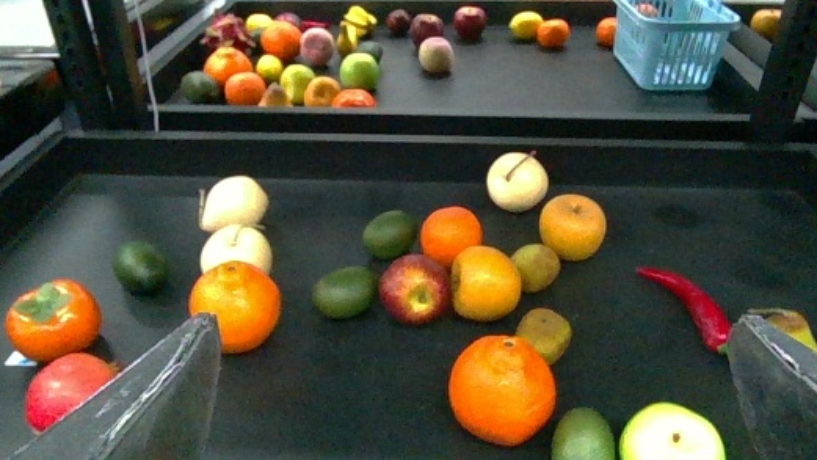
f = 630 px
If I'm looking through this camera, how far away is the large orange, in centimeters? 54.5 centimetres
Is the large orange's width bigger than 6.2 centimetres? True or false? true
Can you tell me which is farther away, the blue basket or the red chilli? the blue basket
